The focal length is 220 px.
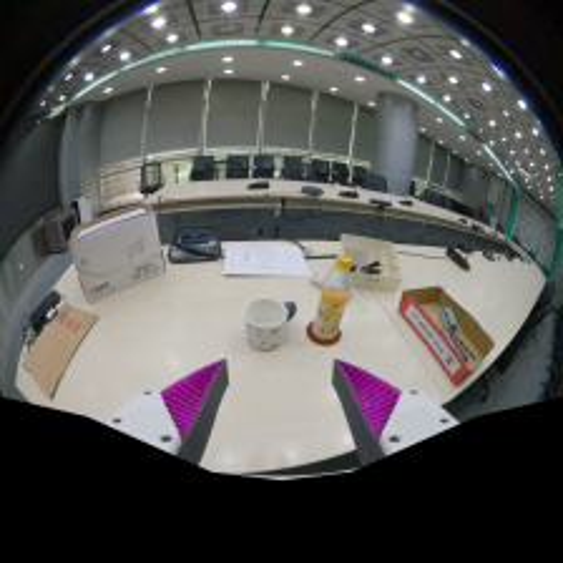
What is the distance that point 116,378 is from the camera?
13.53 inches

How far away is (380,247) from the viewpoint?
2.559ft

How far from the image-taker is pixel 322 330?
1.603 feet

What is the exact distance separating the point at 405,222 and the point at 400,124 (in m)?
2.679

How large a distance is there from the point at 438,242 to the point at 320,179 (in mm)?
3650

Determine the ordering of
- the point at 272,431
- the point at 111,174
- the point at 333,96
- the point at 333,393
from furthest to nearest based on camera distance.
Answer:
the point at 333,96 > the point at 111,174 > the point at 333,393 > the point at 272,431

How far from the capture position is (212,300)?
604mm

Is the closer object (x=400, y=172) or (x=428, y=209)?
(x=428, y=209)

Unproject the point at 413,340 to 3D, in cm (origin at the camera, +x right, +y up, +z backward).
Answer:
(36.8, -16.7, -51.8)

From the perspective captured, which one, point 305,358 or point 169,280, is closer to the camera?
point 305,358

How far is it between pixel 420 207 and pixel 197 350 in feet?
10.435

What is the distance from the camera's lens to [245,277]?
71.0 centimetres

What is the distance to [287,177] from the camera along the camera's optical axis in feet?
15.888

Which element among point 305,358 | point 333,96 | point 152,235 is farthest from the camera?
point 333,96

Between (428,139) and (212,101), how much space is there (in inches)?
298.88

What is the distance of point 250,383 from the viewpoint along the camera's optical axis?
1.322 ft

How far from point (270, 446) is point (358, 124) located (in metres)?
7.097

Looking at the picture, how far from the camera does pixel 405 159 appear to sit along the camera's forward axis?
3.492 meters

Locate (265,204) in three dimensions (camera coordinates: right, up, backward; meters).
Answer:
(-0.148, 0.670, -1.860)

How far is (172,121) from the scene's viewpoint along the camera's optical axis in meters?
3.413

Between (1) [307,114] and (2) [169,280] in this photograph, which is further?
(1) [307,114]

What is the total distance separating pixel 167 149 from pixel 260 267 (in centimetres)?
487.9

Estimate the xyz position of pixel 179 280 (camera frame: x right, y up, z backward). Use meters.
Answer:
(-0.335, 0.002, -0.668)
